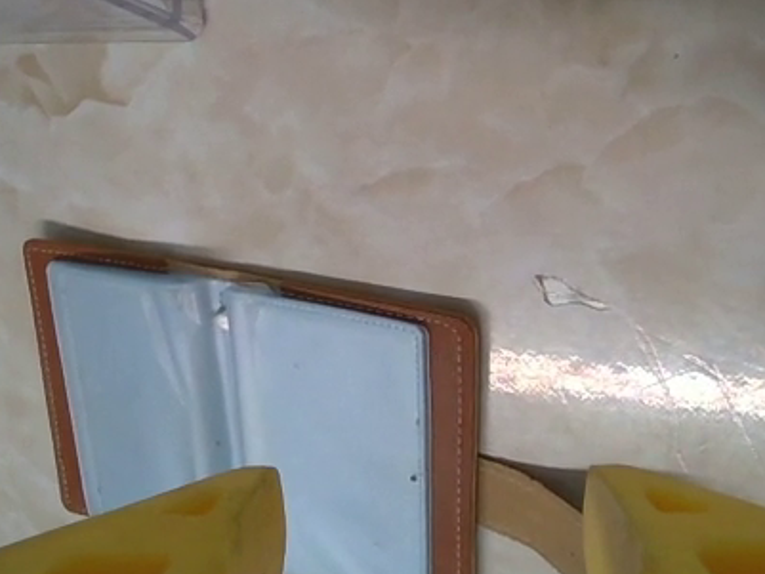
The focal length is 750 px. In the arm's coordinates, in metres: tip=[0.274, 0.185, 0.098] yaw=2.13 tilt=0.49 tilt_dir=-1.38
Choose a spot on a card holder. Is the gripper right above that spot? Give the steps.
Card holder: at (258, 420)
Where the gripper would land: (608, 275)
Error right in the image ≈ -0.096 m
Error up in the image ≈ -0.055 m
Image right, in the arm's axes = (cos(yaw), sin(yaw)) = (cos(2.13), sin(2.13)) = (-0.531, 0.848)
Image up, in the arm's axes = (-sin(yaw), cos(yaw)) = (-0.848, -0.531)
Move = error right × image right + error up × image up = -0.096 × (-0.531, 0.848) + (-0.055) × (-0.848, -0.531) = (0.098, -0.052) m
New position = tip + move = (0.274, 0.185) + (0.098, -0.052) = (0.372, 0.133) m
Distance to move = √(0.098² + (-0.052)²) = 0.111 m
Lined up (within 0.02 m)? 0.111 ≥ 0.02, so no
